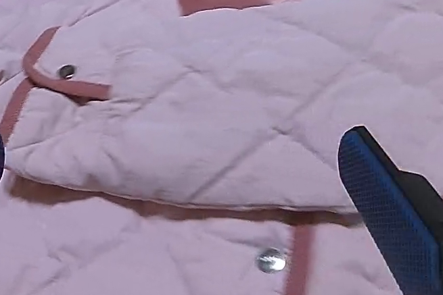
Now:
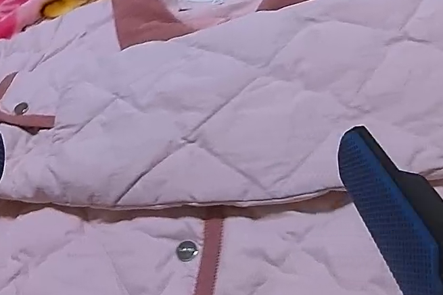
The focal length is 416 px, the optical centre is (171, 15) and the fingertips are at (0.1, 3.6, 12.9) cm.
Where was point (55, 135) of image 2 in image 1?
[111, 109]
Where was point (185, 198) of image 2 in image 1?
[278, 201]
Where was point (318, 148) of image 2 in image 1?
[422, 151]
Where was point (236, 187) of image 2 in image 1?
[336, 190]
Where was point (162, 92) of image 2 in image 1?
[247, 70]
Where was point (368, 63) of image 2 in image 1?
out of view
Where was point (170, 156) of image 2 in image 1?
[259, 148]
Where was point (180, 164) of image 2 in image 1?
[272, 159]
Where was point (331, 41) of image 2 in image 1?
[428, 34]
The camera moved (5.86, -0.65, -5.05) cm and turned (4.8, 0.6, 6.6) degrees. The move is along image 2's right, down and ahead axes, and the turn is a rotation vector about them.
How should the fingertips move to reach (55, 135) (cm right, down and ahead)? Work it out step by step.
In image 1: (111, 109)
Lens distortion: too large to triangulate
Depth by eye ≈ 31.4 cm
Right of the camera ≈ -9.3 cm
Down from the camera ≈ 9.6 cm
Offset = (right, down, depth) − fingertips = (-9.3, 9.6, 31.4) − (0.1, 3.6, 12.9) = (-9.4, 6.0, 18.5) cm
Is that point where the fingertips would close? no
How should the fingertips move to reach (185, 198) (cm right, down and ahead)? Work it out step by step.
In image 1: (278, 201)
Lens distortion: too large to triangulate
Depth by eye ≈ 24.5 cm
Right of the camera ≈ 0.9 cm
Down from the camera ≈ 11.6 cm
Offset = (right, down, depth) − fingertips = (0.9, 11.6, 24.5) − (0.1, 3.6, 12.9) = (0.8, 8.0, 11.6) cm
Is that point where the fingertips would close? no
